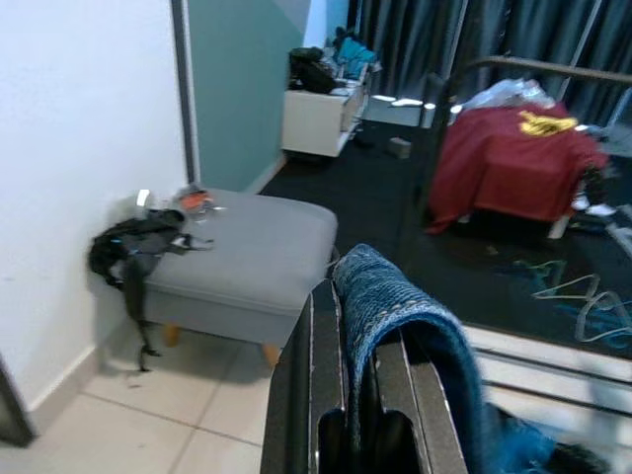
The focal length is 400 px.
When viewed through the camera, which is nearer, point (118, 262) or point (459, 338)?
point (459, 338)

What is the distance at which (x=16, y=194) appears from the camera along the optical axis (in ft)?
2.533

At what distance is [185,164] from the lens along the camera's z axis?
4.362ft

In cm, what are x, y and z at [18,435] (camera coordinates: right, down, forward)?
(-66.9, 44.8, 89.4)

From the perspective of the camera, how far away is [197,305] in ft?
3.281

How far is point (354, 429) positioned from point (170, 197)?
1316 mm

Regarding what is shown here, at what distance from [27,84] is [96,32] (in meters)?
0.199

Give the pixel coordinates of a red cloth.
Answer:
(513,164)

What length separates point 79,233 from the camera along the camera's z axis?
3.044 feet

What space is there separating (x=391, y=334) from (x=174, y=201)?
1322 millimetres

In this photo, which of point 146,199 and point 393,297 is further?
point 146,199

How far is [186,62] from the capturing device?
119.8 centimetres

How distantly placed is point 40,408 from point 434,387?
114.9 centimetres

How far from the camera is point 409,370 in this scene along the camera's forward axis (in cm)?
7.0

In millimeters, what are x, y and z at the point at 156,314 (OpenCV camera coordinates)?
(-431, 211, 1064)

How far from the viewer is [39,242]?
2.750ft

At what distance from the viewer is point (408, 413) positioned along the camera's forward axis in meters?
0.064

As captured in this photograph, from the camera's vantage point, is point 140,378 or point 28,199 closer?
point 28,199
